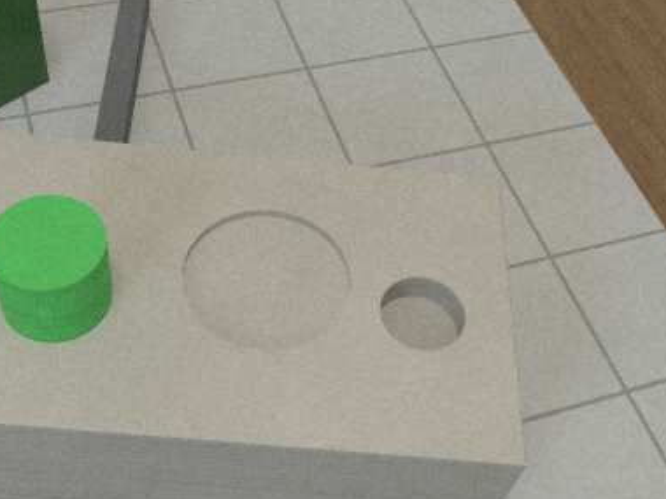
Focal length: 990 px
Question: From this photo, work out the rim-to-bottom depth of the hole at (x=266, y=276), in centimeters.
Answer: 0.3

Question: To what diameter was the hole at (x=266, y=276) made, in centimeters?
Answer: 4.7

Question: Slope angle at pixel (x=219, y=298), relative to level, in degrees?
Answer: 0

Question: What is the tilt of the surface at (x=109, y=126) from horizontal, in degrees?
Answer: 0

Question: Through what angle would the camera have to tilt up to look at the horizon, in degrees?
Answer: 54

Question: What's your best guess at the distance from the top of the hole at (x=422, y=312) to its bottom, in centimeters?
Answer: 1.0

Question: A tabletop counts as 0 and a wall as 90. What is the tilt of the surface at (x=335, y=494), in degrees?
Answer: 90

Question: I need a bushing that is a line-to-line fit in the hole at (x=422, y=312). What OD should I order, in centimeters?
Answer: 2.4

